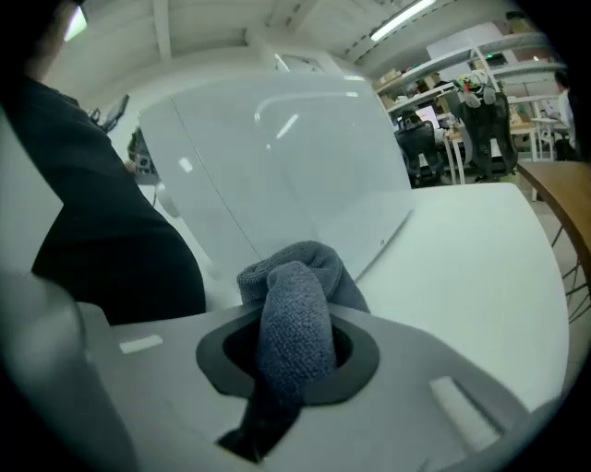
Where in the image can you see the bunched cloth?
[294, 314]

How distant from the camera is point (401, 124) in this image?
1136 millimetres

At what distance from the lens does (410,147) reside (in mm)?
1163
